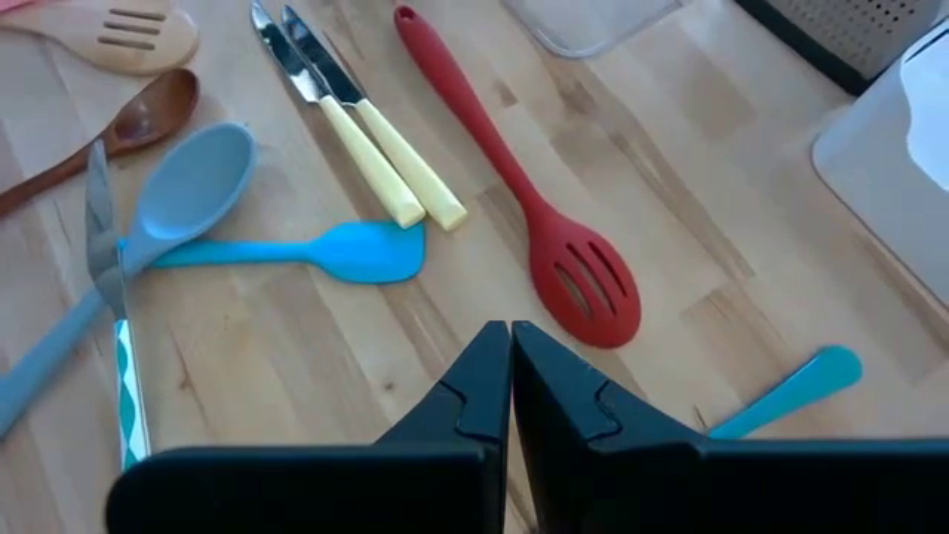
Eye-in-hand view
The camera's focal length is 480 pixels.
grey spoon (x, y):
(180,184)
